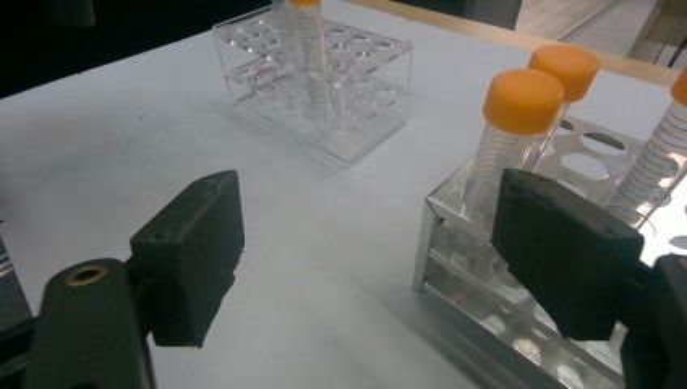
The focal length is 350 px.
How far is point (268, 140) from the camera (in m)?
0.306
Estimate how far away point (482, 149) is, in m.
0.126
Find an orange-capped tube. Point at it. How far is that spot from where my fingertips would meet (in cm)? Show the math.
Where the fingertips would meet: at (371, 215), depth: about 11.2 cm
Orange-capped tube: at (525, 93), depth: about 10.2 cm
Forward = object depth - fingertip depth = 10.2 - 11.2 = -1.0 cm
Right of the fingertips: about 4.4 cm
Down from the fingertips: about -3.6 cm
Total distance = sqrt(forward^2 + right^2 + down^2) = sqrt((-1.0)^2 + 4.4^2 + (-3.6)^2) = 5.8 cm
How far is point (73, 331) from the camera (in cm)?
5.2
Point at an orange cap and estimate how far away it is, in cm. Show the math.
Position in the image: (564, 60)
Edge pixels: (544, 45), (588, 87)
Size in pixels = sqrt((588 - 544)^2 + (87 - 45)^2) = 61 px
Actual size: about 2.0 cm
Depth = focal length * actual size / size in pixels = 350 * 2.0 / 61 = 11.5 cm
